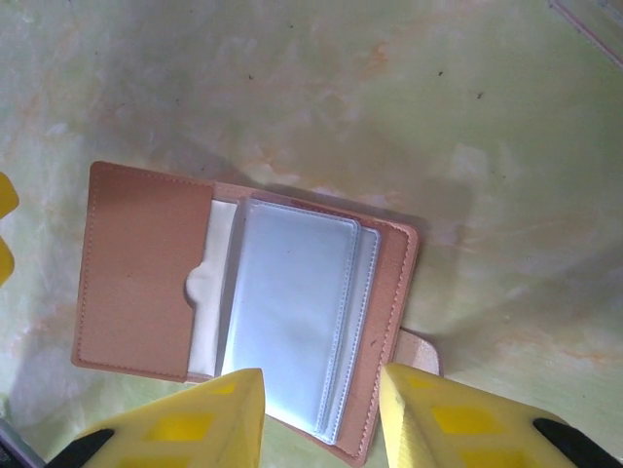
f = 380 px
Depth reading at point (x=552, y=90) (mm)? A rough figure will do. Return JSON.
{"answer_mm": 122}
Find the distance between point (x=514, y=177) and point (x=451, y=78). Answer in mm. A rough figure will do. Return JSON.
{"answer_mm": 43}
Looking at this photo, would you say point (x=236, y=261) is nearer to the camera than point (x=514, y=177)? Return JSON.
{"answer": false}
dist point (x=552, y=90) to point (x=411, y=154) (mm)? A rough figure will do. Return JSON.
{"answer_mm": 50}
As seen in the photo, which lies farther from the camera: point (x=411, y=154) or point (x=74, y=101)? Return JSON.
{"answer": "point (x=74, y=101)"}
Estimate how far from the lens point (x=358, y=295) is. Answer in mm. A rough figure will do. Return JSON.
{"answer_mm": 156}
What's the distance from my viewpoint to point (x=451, y=78) (mm)? A rough figure will do. Return JSON.
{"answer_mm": 138}
